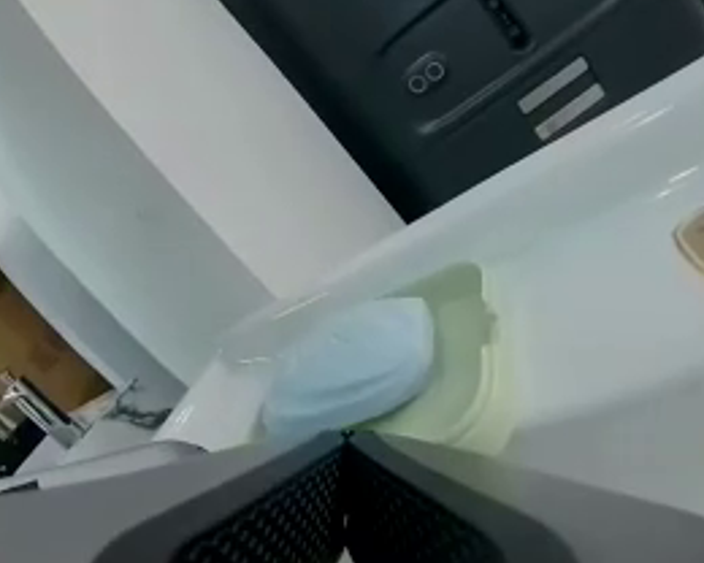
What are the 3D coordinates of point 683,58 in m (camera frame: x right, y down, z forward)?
(0.419, -0.270, 0.381)

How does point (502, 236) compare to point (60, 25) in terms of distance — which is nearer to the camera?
point (502, 236)

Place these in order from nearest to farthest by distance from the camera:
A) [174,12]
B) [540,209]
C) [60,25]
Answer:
[540,209], [60,25], [174,12]

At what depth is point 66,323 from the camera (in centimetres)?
98.8

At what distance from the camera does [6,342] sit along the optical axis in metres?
0.997

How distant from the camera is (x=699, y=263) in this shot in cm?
9.9

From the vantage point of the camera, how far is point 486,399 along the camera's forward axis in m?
0.126

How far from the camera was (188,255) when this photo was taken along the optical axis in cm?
29.3

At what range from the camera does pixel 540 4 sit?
0.379 meters

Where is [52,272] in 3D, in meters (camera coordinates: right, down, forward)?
(-0.818, -0.010, 0.980)

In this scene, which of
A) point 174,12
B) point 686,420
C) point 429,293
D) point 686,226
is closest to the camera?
point 686,420

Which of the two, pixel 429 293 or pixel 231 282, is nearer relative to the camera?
pixel 429 293

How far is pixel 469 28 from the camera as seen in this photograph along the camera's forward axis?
15.95 inches

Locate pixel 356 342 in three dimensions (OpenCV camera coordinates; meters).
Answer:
(0.002, 0.024, 0.160)

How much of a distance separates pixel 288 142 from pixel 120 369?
3.169ft

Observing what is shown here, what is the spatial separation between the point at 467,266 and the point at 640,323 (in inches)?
2.94

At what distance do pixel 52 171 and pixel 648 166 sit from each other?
1.293 ft

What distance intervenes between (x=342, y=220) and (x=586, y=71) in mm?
343

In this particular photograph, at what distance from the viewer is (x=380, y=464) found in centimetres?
9.2

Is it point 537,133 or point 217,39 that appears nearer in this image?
point 217,39

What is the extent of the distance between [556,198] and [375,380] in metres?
0.100

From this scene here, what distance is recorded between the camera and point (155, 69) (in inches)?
11.09

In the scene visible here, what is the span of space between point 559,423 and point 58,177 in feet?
1.220
